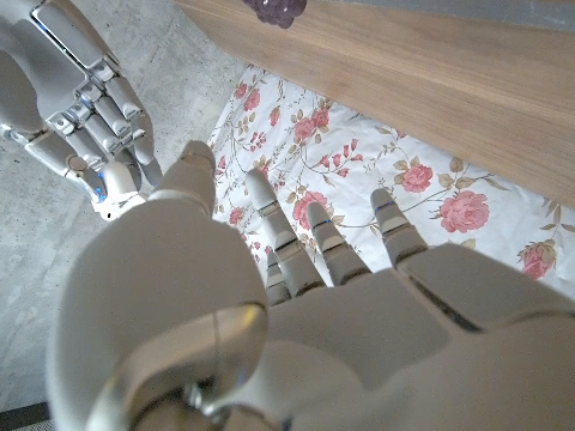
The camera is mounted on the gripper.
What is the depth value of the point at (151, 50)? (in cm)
75.7 cm
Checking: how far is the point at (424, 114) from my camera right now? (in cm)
37.8 cm
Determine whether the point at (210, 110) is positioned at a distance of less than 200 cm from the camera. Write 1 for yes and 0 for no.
1
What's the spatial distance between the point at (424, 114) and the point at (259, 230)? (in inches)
16.3 in
